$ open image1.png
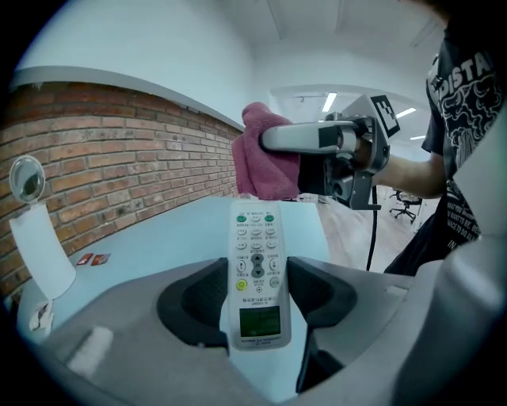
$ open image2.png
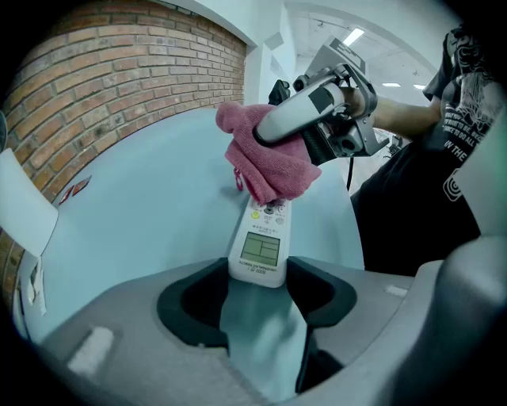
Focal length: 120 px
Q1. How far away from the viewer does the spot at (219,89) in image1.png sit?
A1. 74.9 centimeters

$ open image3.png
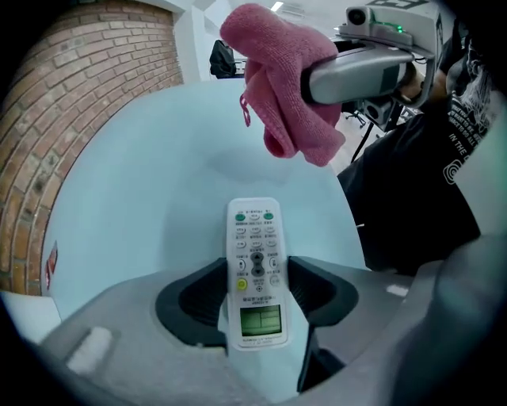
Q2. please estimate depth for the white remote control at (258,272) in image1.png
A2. 8.3 centimeters

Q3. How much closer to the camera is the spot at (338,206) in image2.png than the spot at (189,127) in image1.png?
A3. 53.7 centimeters

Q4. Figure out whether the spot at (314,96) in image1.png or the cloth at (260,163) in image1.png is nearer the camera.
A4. The cloth at (260,163) in image1.png

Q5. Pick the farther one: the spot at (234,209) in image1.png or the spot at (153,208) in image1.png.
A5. The spot at (153,208) in image1.png

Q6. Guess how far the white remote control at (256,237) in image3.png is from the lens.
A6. 9.5 centimeters

